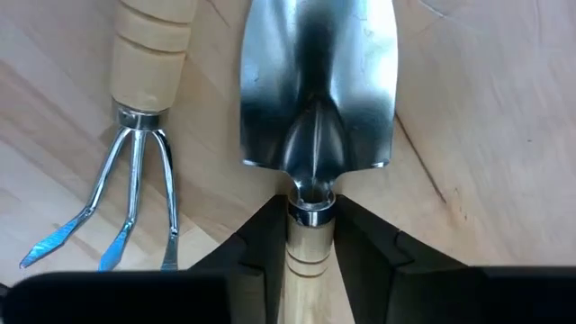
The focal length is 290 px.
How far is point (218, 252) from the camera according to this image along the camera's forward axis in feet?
0.214

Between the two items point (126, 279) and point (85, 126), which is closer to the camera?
point (126, 279)

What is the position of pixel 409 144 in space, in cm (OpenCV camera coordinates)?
(3.9, -0.5, 9.1)

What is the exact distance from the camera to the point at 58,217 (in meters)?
0.105

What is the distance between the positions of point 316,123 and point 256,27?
28mm

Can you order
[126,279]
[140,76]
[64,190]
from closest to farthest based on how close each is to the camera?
[126,279], [140,76], [64,190]

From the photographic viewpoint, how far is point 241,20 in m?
0.073

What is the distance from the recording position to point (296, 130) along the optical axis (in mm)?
80

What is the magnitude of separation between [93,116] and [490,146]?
12.2cm

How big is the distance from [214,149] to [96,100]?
36mm

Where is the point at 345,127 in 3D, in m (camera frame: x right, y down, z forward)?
(0.016, -0.009, 0.080)

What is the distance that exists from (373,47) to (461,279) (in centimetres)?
5.5

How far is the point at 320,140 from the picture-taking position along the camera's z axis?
0.080 metres

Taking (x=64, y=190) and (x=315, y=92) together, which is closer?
(x=315, y=92)

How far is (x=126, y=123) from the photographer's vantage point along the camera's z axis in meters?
0.080

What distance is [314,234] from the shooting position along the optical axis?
0.090m

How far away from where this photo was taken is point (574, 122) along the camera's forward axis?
0.088 m

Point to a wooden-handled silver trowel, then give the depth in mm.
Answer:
[314, 99], 76 mm

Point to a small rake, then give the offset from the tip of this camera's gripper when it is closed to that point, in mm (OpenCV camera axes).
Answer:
(135,107), offset (-50, -32, -32)
